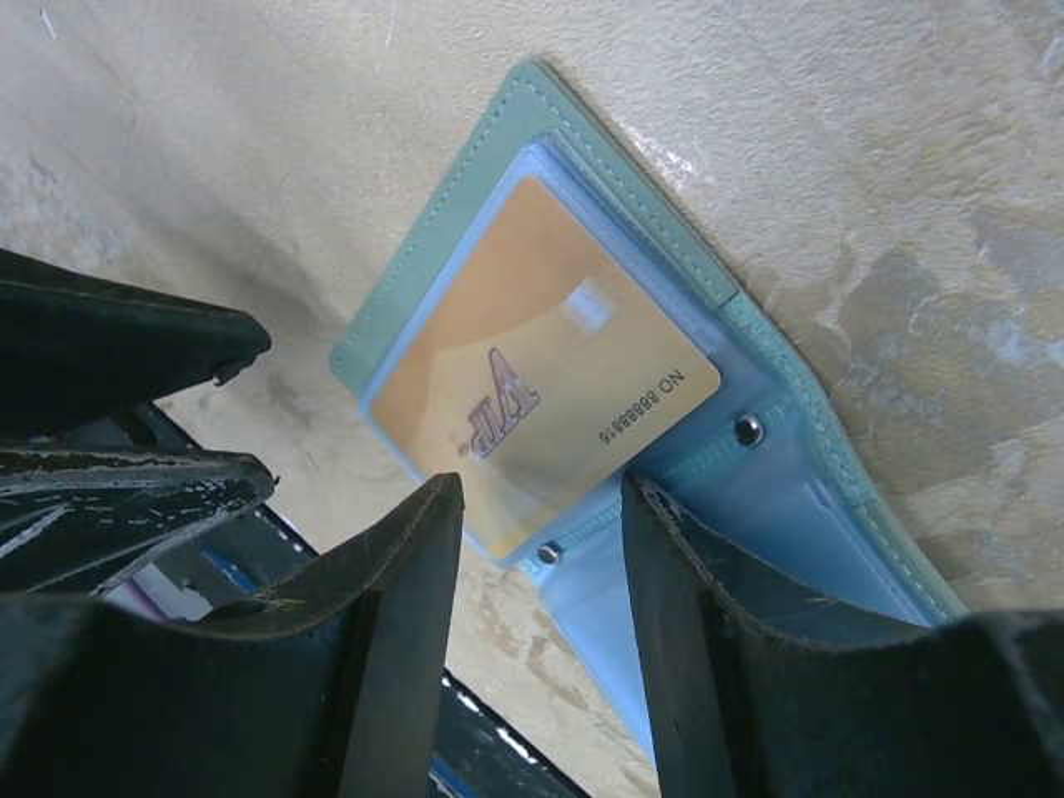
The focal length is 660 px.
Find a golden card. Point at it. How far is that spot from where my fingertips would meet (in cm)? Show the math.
Where the fingertips would meet: pixel (539, 488), depth: about 14.9 cm
Golden card: pixel (544, 373), depth: about 13.9 cm
Forward = object depth - fingertip depth = 13.9 - 14.9 = -1.0 cm
Right of the fingertips: about 0.1 cm
Down from the fingertips: about -2.6 cm
Distance = sqrt(forward^2 + right^2 + down^2) = sqrt((-1.0)^2 + 0.1^2 + (-2.6)^2) = 2.8 cm
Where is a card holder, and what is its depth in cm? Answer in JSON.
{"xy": [758, 461], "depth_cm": 12.4}
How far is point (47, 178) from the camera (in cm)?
24.4
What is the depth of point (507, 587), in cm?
20.0
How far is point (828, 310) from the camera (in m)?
0.111
